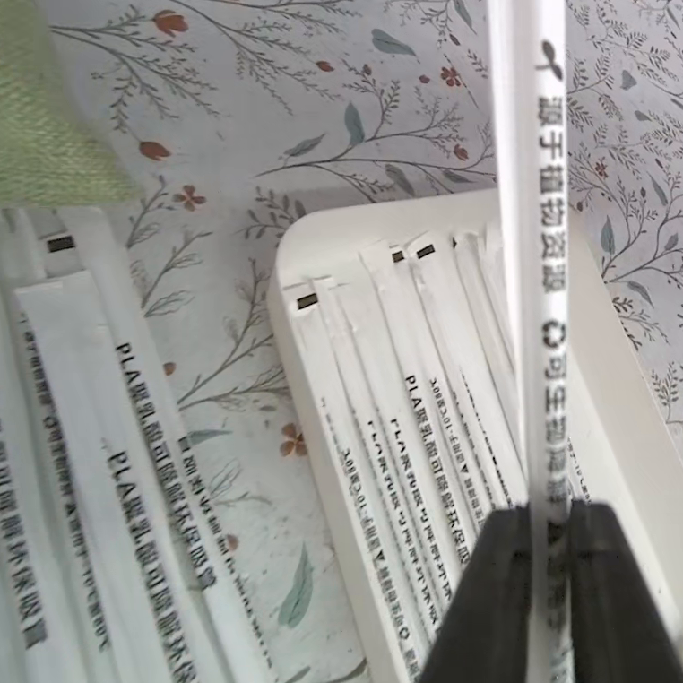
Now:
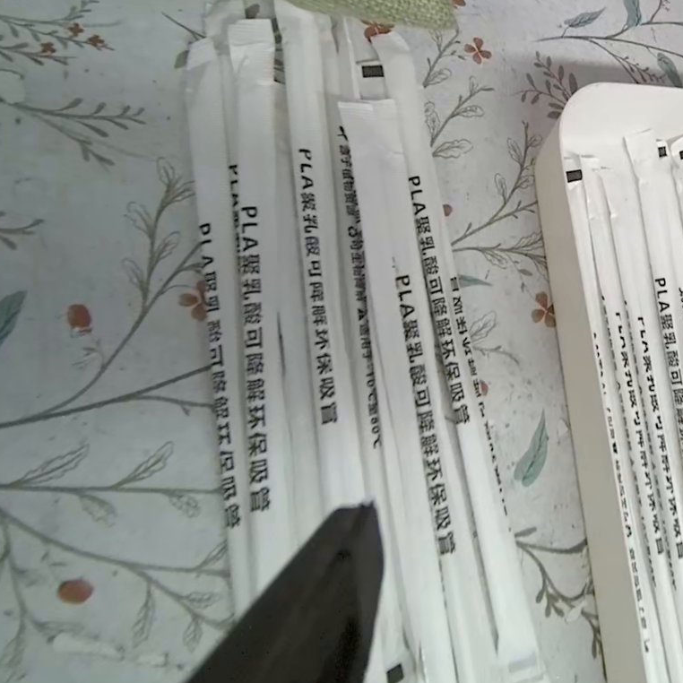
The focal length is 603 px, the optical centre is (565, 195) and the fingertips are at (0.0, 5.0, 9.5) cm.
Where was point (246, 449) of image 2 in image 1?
out of view
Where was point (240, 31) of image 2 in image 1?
out of view
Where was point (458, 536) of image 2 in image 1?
out of view
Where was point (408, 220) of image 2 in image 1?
[119, 392]
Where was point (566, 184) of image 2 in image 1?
[294, 313]
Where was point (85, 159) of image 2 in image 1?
out of view
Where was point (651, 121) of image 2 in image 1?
[380, 232]
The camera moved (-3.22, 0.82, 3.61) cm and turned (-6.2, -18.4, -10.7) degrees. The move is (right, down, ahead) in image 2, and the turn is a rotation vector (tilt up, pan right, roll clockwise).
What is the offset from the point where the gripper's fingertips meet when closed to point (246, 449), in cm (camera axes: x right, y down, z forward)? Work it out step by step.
Same point in image 1: out of view, so can't triangulate
Depth by eye: about 18.7 cm
Right of the camera: about -9.9 cm
Down from the camera: about 7.4 cm
Offset = (right, down, depth) - fingertips = (-9.9, 7.4, 18.7) - (0.0, 5.0, 9.5) = (-9.9, 2.4, 9.2) cm
Between the fingers? no
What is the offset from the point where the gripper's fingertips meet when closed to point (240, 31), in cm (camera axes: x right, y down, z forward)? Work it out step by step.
Same point in image 1: out of view, so can't triangulate
Depth by eye: about 21.9 cm
Right of the camera: about -11.8 cm
Down from the camera: about -5.6 cm
Offset = (right, down, depth) - fingertips = (-11.8, -5.6, 21.9) - (0.0, 5.0, 9.5) = (-11.8, -10.6, 12.4) cm
Between the fingers? no
